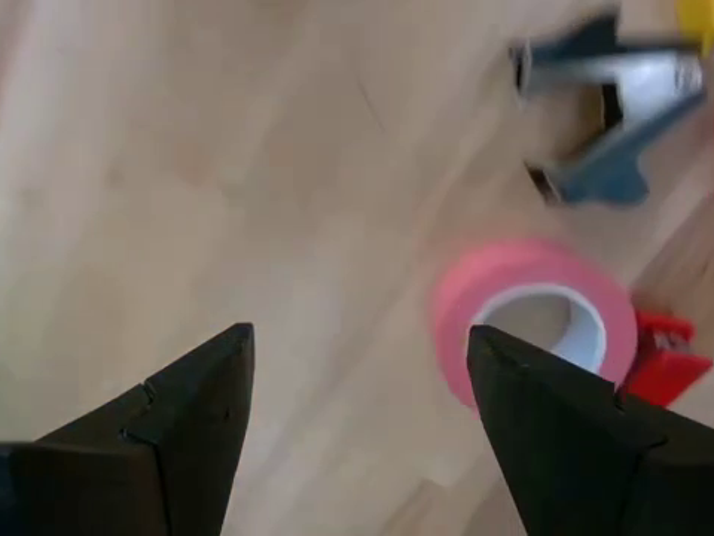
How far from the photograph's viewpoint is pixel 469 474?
0.20 metres

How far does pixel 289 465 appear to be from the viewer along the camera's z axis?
0.20 m

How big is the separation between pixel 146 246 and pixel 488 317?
128 mm

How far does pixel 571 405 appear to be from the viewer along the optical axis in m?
0.07

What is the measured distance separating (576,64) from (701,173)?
62 mm

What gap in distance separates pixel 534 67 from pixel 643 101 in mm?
33

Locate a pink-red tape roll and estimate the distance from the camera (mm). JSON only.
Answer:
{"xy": [540, 311], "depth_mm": 176}

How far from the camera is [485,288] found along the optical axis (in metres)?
0.15

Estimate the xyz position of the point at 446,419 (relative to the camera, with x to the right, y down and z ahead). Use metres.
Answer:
(0.035, 0.059, 0.191)

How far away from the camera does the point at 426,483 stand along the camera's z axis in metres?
0.20

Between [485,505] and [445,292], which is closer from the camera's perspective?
[445,292]

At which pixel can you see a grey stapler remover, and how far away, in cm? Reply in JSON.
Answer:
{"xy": [607, 110], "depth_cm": 15.1}

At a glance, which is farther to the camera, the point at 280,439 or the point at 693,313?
the point at 280,439

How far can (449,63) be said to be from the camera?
152mm

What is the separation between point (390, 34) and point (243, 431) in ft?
0.40

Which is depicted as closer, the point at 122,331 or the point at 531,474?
the point at 531,474

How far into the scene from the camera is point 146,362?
0.617 ft

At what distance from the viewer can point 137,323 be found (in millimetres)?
183

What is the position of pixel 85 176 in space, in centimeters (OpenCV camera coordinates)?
(-9.7, -3.3, 16.5)
